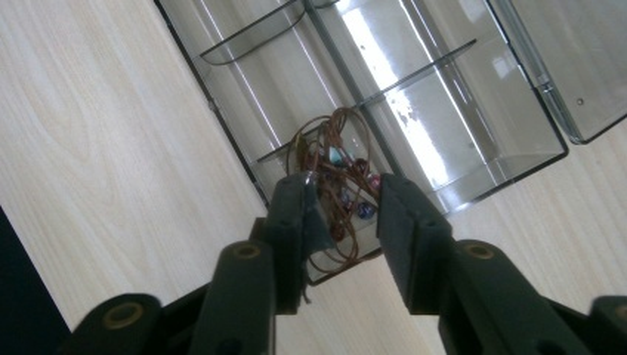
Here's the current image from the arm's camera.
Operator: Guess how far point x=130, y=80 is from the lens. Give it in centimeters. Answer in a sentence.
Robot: The estimated depth of point x=130, y=80 from the camera is 18.6 centimeters.
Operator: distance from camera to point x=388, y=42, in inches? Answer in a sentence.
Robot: The estimated depth of point x=388, y=42 from the camera is 6.9 inches.
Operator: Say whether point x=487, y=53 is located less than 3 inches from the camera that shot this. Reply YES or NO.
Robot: NO.
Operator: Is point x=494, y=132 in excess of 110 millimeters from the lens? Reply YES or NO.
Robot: YES.
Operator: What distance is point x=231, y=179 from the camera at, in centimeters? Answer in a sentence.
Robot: The distance between the lens and point x=231, y=179 is 18.7 centimeters.
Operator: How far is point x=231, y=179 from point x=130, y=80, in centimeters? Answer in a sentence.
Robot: Measured in 3D, the distance from point x=231, y=179 to point x=130, y=80 is 8.3 centimeters.
